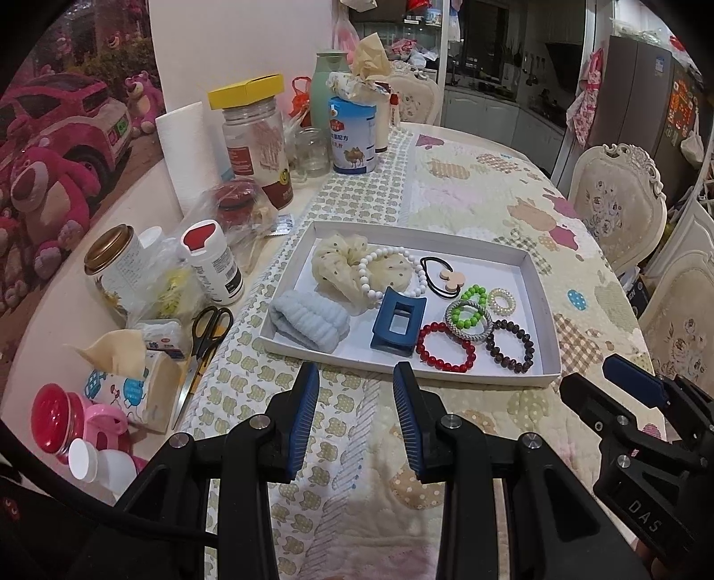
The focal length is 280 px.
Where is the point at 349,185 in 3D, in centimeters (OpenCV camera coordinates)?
(-1.6, -23.2, 52.6)

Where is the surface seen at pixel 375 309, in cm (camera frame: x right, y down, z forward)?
(2.2, 1.2, 33.0)

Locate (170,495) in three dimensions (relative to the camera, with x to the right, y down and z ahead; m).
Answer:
(-0.048, 0.050, 0.044)

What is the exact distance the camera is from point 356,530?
18.0cm

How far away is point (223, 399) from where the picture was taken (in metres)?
0.255

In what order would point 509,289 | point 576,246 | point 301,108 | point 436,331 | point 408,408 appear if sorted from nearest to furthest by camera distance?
1. point 408,408
2. point 436,331
3. point 509,289
4. point 576,246
5. point 301,108

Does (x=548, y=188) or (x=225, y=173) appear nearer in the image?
(x=225, y=173)

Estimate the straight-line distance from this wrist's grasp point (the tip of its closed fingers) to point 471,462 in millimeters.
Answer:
77

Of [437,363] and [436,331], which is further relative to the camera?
[436,331]

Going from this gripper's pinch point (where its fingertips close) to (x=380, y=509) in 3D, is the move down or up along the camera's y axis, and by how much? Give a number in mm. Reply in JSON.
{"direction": "down", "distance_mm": 154}

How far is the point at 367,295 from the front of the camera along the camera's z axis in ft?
1.048

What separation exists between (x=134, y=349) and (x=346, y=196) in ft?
1.449

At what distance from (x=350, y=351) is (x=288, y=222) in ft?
0.887

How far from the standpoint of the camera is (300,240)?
1.203ft

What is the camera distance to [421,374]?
0.258 m

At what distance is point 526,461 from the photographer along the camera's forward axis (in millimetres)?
57

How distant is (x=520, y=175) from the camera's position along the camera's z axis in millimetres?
609

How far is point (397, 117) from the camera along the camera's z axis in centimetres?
58.8

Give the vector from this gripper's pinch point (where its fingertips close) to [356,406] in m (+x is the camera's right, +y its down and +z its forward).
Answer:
(0.000, 0.071, 0.129)

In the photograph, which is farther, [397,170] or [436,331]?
[397,170]

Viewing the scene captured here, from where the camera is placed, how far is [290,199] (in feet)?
1.644

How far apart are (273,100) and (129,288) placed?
0.365 m

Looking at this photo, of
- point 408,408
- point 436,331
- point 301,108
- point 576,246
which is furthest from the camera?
point 301,108

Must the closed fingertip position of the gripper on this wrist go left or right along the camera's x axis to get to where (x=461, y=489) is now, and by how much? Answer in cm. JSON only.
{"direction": "right", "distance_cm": 2.6}

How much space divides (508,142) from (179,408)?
374.7cm

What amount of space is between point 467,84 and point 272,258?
12.140 feet

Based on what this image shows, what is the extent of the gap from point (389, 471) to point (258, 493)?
206 millimetres
